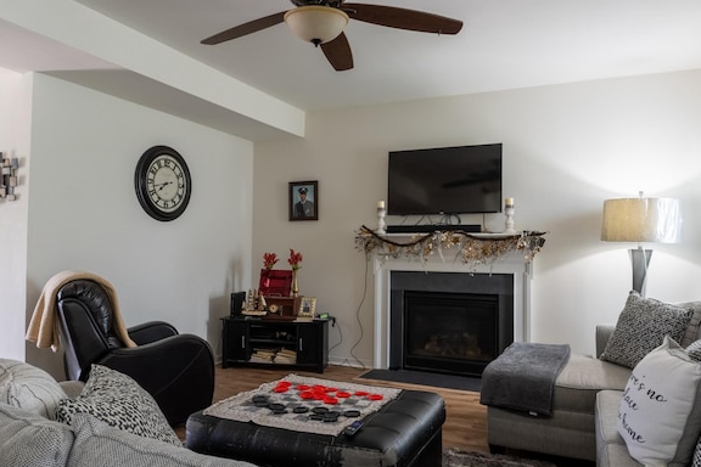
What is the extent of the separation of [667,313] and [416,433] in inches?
66.8

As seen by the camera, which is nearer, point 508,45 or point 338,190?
point 508,45

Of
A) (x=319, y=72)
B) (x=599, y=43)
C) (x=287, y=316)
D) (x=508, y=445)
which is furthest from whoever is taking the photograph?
(x=287, y=316)

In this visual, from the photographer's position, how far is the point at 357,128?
5072 millimetres

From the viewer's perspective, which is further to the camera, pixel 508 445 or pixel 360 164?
pixel 360 164

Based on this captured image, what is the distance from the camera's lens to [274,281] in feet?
16.4

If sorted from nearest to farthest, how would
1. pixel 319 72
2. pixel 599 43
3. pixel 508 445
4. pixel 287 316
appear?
pixel 508 445
pixel 599 43
pixel 319 72
pixel 287 316

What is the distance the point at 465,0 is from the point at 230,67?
1.95 meters

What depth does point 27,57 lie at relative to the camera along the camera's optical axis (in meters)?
3.11

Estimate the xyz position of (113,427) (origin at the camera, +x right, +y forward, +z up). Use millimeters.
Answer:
(-467, 1014, -383)

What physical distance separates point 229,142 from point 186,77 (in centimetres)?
145

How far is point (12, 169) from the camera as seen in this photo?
134 inches

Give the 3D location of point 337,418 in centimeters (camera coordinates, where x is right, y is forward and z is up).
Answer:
(-5, 221, -80)

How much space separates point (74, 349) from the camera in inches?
111

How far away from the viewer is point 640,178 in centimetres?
405

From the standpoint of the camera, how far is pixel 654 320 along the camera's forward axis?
2877 millimetres

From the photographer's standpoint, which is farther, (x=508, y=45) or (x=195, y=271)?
(x=195, y=271)

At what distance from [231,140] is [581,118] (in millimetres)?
3294

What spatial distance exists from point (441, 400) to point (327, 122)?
133 inches

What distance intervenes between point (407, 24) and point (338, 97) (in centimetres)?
243

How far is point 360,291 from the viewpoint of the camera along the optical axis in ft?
16.4

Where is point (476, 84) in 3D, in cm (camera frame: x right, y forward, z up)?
(108, 437, 127)

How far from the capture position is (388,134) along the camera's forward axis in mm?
4940
